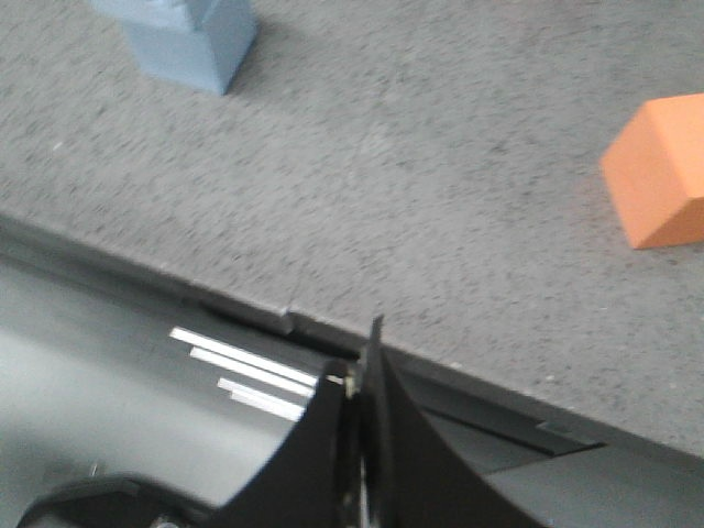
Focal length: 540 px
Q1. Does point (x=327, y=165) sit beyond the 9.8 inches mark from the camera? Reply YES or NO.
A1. YES

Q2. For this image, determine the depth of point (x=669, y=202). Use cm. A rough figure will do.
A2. 28 centimetres

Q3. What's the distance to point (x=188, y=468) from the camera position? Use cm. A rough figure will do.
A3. 109 centimetres

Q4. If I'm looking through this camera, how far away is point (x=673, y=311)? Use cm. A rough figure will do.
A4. 30 centimetres

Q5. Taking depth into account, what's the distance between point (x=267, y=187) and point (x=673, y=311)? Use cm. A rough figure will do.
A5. 24 centimetres

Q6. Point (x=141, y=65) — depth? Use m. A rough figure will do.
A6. 0.36 metres

